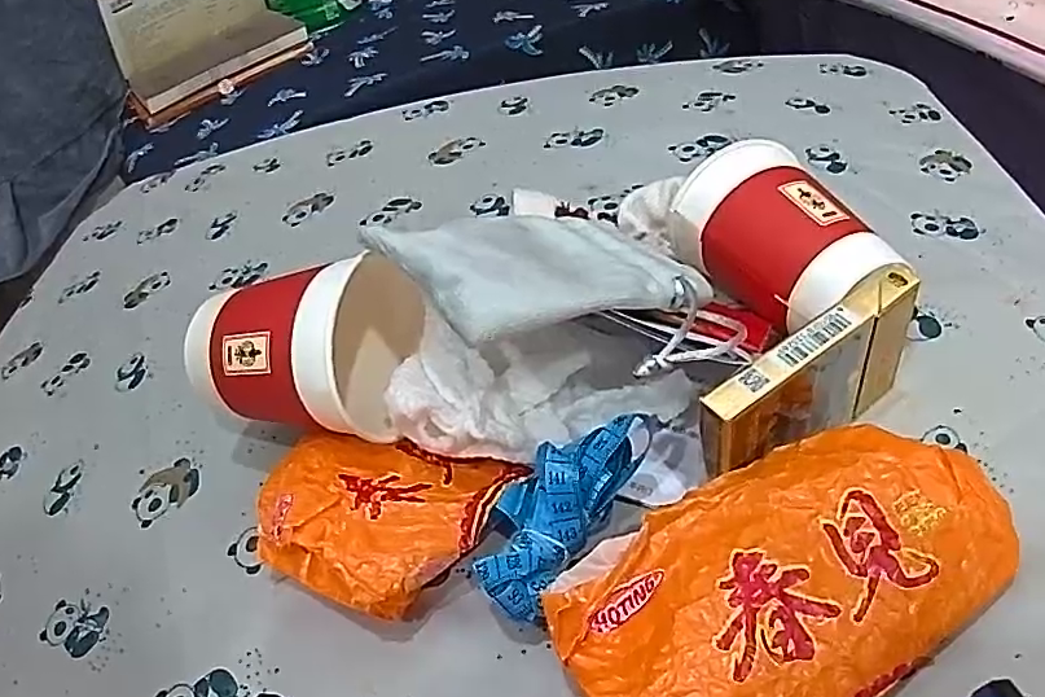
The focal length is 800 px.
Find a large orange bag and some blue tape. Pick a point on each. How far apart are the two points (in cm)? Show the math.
Large orange bag: pixel (785, 608), depth ≈ 21.1 cm
Blue tape: pixel (557, 511), depth ≈ 24.0 cm
Offset across the image ≈ 6.8 cm
Depth offset = 24.0 − 21.1 = 2.9 cm
Straight-line distance = √(offset across the image² + depth offset²) = √(6.8² + 2.9²) = 7.4 cm
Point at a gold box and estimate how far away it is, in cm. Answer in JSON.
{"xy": [813, 368], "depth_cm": 23.8}
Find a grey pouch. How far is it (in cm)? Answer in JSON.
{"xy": [534, 271], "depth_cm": 23.3}
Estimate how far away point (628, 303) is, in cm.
23.7
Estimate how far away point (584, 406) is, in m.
0.26
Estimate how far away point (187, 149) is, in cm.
65.2
